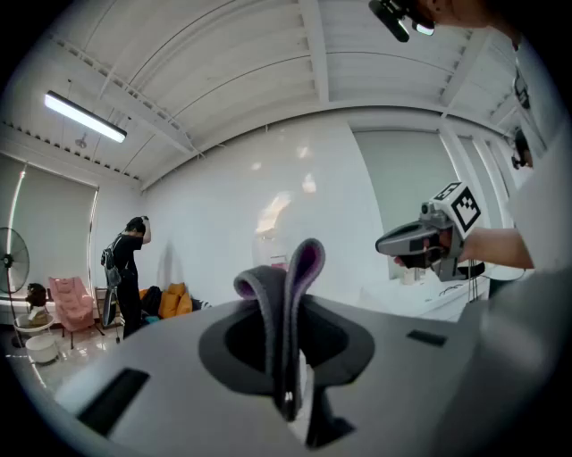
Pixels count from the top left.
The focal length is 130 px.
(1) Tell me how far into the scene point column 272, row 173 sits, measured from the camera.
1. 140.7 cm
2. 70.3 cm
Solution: 1
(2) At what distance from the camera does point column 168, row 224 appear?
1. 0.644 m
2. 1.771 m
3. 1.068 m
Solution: 2
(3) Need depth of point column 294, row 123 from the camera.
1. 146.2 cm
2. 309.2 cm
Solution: 1
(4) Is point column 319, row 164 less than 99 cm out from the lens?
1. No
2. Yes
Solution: 1
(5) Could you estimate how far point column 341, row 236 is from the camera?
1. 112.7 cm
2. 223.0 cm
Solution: 1
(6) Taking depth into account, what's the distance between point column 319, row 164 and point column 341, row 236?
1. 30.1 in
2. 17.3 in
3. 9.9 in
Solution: 1
